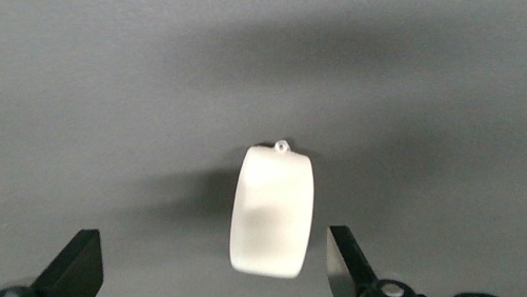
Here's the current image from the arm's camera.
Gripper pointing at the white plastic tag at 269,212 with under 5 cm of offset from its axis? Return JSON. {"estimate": true}
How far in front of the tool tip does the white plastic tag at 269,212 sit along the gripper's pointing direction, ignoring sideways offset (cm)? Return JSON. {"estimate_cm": 3.0}
